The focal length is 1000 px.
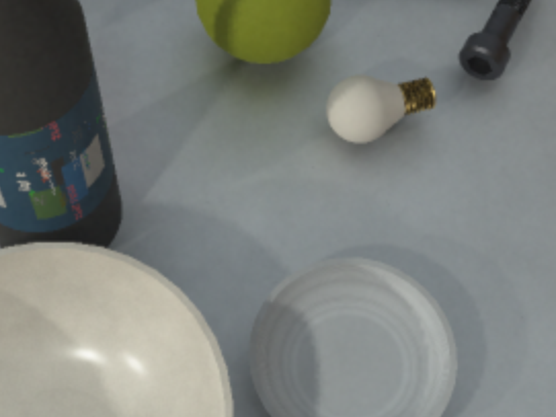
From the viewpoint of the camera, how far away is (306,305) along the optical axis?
448 mm

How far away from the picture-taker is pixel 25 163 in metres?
0.377

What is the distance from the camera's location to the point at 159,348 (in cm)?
42.3

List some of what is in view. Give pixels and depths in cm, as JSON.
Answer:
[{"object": "bowl", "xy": [353, 358], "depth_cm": 44.1}, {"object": "bulb", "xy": [374, 105], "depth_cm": 47.3}]

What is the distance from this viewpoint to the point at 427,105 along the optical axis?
0.493 m

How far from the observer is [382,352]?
443mm

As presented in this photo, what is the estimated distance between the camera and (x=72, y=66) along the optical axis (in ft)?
1.151
